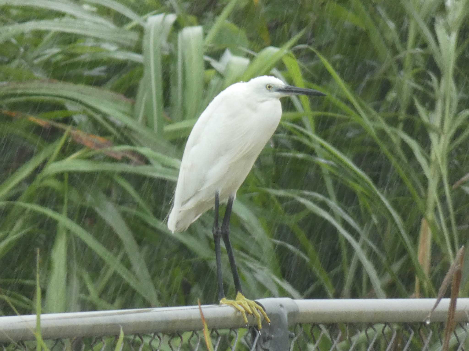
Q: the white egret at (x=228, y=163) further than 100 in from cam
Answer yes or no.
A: No.
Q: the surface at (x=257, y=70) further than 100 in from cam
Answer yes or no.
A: No.
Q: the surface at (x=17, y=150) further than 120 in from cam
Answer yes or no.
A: No.
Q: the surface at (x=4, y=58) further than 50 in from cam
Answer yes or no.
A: Yes.
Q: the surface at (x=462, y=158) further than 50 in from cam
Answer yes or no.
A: Yes.
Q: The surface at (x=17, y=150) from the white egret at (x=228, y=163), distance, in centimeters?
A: Approximately 47.5 cm.
